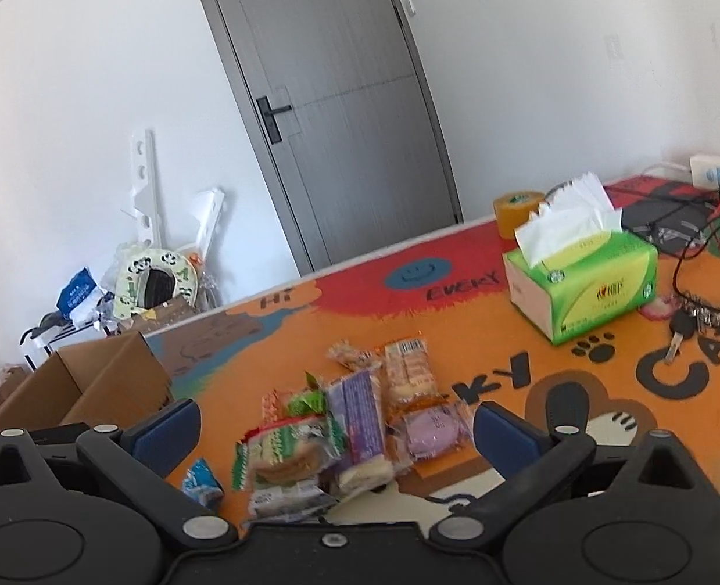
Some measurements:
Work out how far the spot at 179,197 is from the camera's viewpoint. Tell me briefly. That's 1.915m.
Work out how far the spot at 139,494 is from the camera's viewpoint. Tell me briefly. That's 0.061m.
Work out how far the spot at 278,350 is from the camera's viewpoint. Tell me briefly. That's 0.509m.
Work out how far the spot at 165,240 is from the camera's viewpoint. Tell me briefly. That's 1.948m.
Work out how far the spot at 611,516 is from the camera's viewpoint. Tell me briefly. That's 0.054m.
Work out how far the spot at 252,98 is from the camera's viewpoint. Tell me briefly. That's 1.812m.
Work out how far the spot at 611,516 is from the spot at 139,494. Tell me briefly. It comes to 0.078m.
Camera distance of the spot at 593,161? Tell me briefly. Close to 0.922m.
